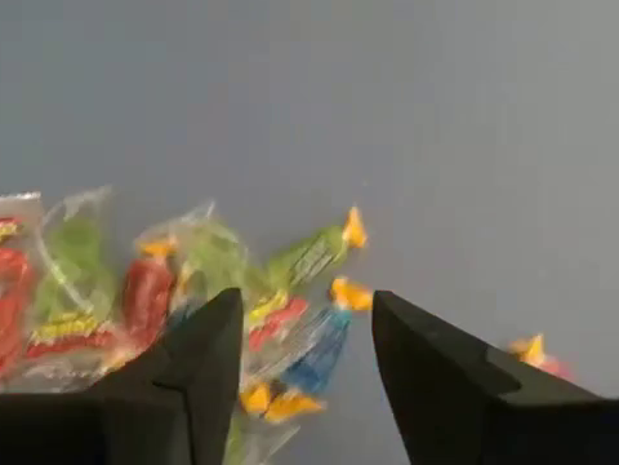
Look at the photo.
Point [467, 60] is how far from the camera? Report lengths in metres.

0.226 meters

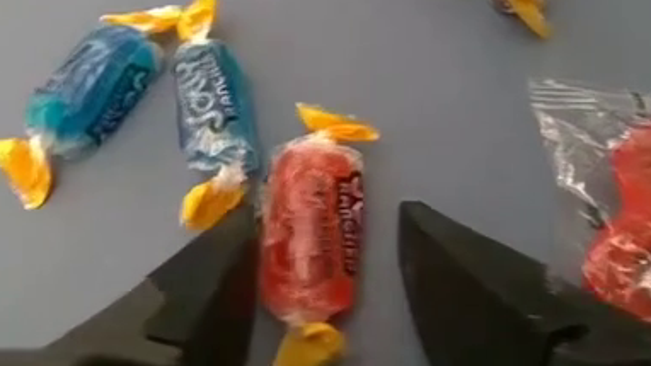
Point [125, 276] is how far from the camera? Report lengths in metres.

0.104 meters

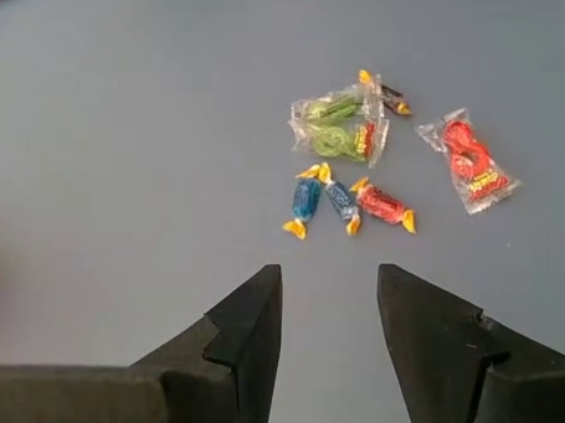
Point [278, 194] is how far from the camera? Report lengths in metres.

0.325 meters

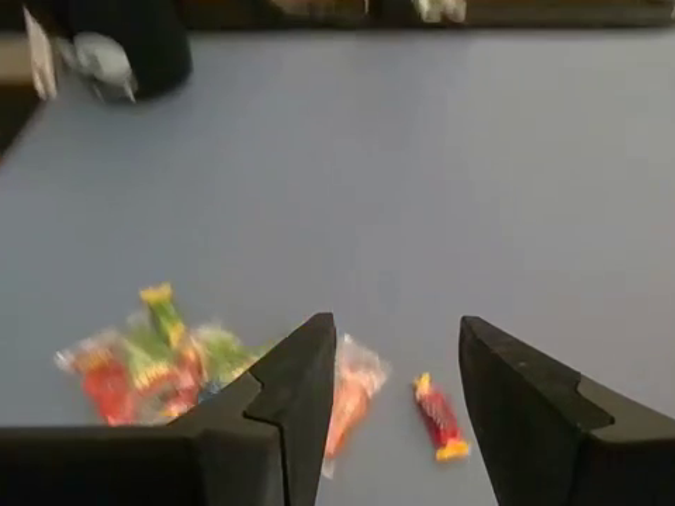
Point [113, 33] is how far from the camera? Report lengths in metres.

0.395 meters

